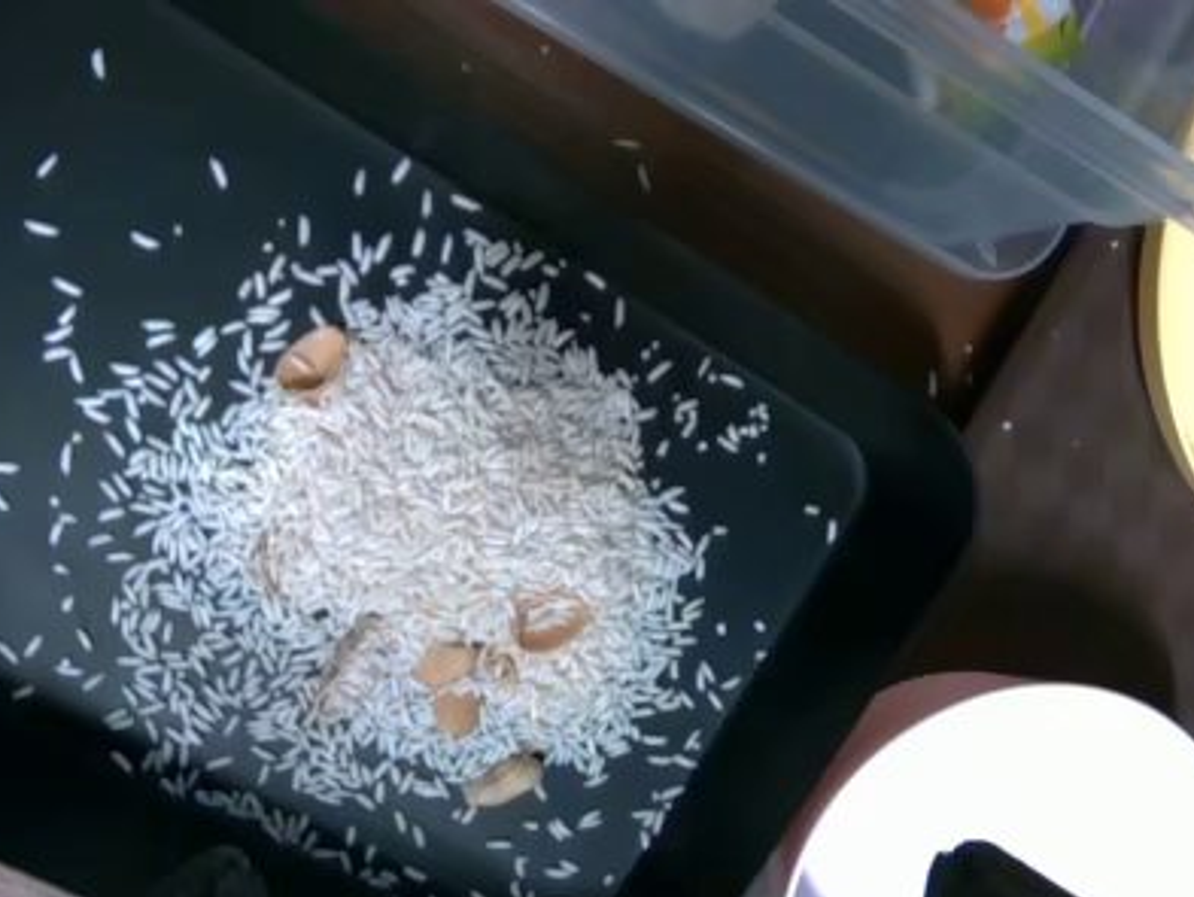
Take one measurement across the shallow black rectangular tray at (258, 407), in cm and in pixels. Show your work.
Actual size ≈ 18.7 cm
Edges: (57, 880), (398, 81)
Size in pixels = √((398 − 57)² + (880 − 81)²) = 869 px
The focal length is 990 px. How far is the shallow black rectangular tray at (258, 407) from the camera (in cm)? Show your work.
Distance = focal length × actual size / size in pixels = 990 × 18.7 / 869 = 21.3 cm
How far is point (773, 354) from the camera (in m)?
0.231
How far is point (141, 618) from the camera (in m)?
0.240
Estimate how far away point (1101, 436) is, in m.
0.265
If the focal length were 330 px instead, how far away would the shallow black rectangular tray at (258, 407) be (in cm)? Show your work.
Distance = focal length × actual size / size in pixels = 330 × 18.7 / 869 = 7.1 cm
